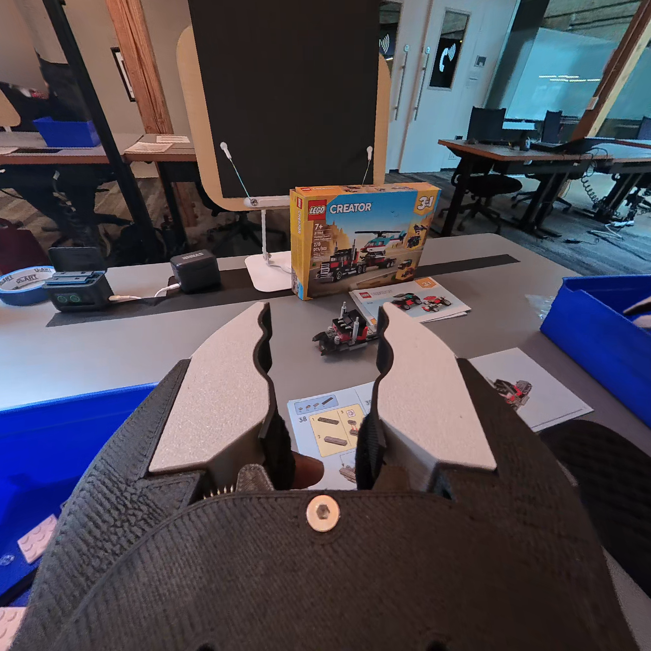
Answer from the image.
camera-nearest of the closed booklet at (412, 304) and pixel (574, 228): The closed booklet at (412, 304)
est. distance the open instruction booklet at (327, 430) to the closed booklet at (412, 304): 31.4 cm
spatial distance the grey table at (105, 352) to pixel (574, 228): 422.1 cm
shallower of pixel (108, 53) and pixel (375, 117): Pixel (375, 117)
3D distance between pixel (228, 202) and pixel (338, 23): 31.9 cm
